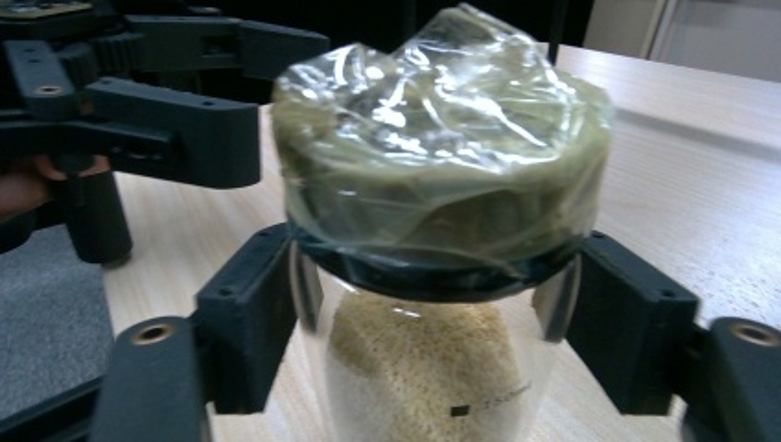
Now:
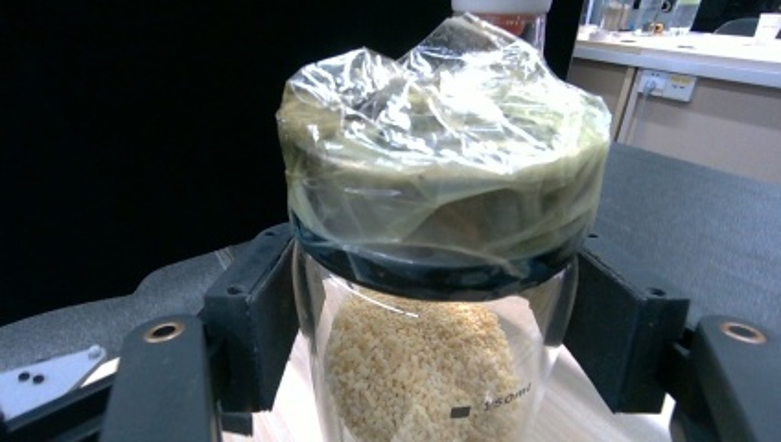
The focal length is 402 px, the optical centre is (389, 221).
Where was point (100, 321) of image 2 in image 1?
hidden
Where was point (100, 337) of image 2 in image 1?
hidden
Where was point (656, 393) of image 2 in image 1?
on the gripper
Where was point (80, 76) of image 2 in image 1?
out of view
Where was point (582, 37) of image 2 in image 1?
out of view
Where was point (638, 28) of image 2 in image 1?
out of view
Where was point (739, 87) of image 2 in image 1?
out of view
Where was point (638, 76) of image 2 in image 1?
out of view
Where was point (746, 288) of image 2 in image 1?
out of view
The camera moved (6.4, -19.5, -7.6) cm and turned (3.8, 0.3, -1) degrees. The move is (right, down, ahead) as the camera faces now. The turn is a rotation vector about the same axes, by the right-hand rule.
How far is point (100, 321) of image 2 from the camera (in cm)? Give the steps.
Same point in image 1: hidden, so can't triangulate
Estimated depth ≈ 126.7 cm
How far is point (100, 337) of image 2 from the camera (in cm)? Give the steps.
Same point in image 1: hidden, so can't triangulate
Estimated depth ≈ 121.6 cm
